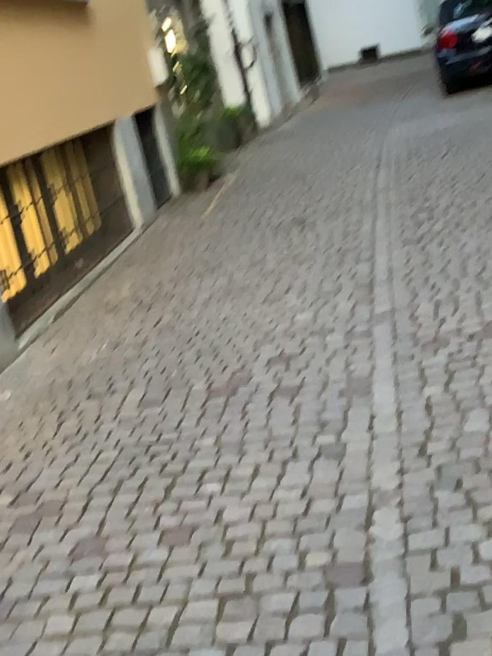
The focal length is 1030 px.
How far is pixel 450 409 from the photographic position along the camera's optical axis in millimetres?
3628

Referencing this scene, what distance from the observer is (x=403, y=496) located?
3090 millimetres

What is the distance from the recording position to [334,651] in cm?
244

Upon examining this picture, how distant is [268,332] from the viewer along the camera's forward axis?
197 inches

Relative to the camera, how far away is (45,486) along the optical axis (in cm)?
368

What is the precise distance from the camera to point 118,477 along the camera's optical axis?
143 inches

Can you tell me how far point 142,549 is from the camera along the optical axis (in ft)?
10.1

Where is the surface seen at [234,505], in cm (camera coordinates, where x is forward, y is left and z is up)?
(325, 4, -55)

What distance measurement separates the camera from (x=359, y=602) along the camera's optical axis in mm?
2609

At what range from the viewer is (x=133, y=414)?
167 inches
